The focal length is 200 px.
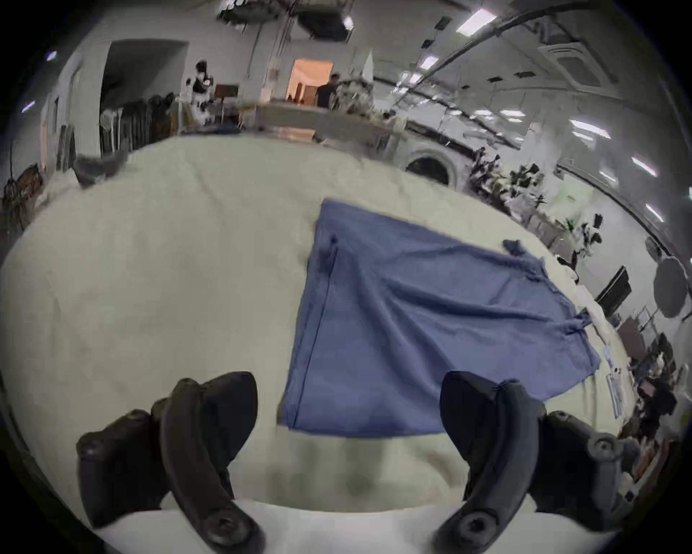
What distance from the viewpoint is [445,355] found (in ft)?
0.572

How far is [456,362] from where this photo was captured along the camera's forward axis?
0.174 meters

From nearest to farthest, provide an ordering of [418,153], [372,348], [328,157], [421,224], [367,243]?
[372,348] < [367,243] < [421,224] < [328,157] < [418,153]

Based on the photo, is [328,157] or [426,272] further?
[328,157]

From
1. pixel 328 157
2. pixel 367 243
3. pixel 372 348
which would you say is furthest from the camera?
pixel 328 157

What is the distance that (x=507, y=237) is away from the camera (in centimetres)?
56.0

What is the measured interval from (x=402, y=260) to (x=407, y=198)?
26.8cm

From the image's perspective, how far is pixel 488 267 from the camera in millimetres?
332

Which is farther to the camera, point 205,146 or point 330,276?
point 205,146

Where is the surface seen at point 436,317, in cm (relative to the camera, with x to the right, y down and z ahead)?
(9.9, 4.3, 20.9)

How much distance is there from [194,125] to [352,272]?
3.193 feet

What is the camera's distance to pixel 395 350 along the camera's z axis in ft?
0.546

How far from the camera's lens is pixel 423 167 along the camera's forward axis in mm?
1258

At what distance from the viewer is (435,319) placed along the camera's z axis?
20.6 cm

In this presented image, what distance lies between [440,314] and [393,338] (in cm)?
8.0

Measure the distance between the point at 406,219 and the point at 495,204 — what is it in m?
4.362

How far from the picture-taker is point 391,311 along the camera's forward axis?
0.651 ft

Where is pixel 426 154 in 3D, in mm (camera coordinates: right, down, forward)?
(544, -836, 1165)

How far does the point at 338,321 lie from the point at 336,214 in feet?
0.550

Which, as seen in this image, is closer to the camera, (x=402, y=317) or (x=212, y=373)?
(x=212, y=373)

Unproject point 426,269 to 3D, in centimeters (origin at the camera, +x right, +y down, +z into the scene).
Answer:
(10.7, -1.1, 26.0)

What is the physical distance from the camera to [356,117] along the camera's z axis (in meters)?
0.819

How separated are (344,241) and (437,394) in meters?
0.194
